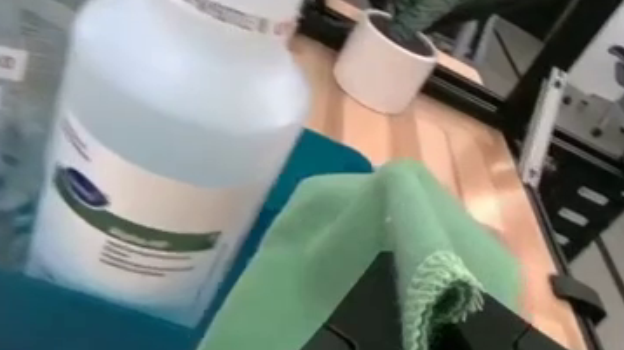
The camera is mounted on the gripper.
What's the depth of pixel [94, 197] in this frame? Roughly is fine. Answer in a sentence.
The distance between the lens and pixel [94, 197] is 199mm.

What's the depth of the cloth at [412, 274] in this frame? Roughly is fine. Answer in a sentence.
The distance between the lens and the cloth at [412, 274] is 84mm.

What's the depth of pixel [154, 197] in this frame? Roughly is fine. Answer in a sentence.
The distance between the lens and pixel [154, 197] is 195mm.

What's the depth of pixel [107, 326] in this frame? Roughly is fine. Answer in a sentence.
The distance between the lens and pixel [107, 326] is 231mm.

